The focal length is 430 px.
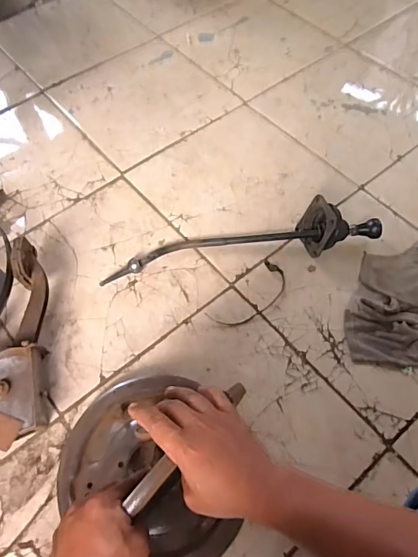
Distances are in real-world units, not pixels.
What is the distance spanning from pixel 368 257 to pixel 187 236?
38.7cm

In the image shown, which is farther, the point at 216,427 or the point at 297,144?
the point at 297,144

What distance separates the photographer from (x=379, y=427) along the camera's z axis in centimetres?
72.6

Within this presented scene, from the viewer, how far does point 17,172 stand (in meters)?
1.02

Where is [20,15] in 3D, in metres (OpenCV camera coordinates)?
(-0.574, -0.800, 1.296)

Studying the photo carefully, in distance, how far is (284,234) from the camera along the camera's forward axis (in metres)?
0.92

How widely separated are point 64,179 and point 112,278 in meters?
0.31

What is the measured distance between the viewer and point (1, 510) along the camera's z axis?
26.27 inches

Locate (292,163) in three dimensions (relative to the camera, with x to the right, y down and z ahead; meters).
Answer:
(0.201, -0.277, 1.024)

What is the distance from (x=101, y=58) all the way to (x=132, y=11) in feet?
0.73

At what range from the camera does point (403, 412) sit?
0.73m

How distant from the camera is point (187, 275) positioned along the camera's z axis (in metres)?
0.88

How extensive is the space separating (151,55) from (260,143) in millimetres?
438

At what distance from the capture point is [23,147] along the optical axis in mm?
1051

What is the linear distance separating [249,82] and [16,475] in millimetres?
1060

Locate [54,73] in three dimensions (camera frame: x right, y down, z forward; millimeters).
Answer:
(-422, -560, 1162)

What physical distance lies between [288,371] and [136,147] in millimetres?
648

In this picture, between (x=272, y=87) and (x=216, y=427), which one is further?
(x=272, y=87)

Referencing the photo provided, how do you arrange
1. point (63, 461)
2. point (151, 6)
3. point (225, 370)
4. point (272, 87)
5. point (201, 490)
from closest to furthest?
point (201, 490) → point (63, 461) → point (225, 370) → point (272, 87) → point (151, 6)

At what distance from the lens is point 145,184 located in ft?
3.27

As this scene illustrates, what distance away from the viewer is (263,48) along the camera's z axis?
122.5 centimetres

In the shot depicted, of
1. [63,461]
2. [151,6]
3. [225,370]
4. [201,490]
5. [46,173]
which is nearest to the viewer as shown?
[201,490]

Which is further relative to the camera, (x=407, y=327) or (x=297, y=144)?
(x=297, y=144)
